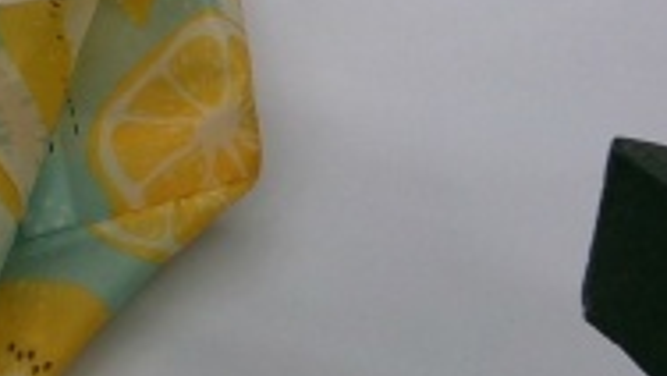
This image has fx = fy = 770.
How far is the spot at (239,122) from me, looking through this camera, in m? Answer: I'd estimate 0.159 m.
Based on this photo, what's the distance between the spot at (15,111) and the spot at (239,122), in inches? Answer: roughly 1.8 in
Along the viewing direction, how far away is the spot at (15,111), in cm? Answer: That's 13.0 cm.
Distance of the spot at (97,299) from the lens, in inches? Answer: It's 5.9 in away.
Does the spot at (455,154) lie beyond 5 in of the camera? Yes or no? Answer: yes
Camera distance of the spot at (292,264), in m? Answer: That's 0.175 m.
